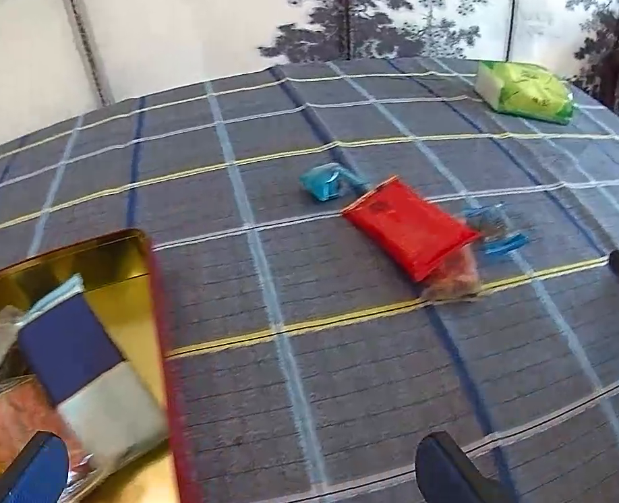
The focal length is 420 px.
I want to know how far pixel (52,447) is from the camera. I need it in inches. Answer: 3.2 inches
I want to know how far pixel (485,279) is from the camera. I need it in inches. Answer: 11.9 inches
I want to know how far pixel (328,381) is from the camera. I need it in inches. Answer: 9.5 inches
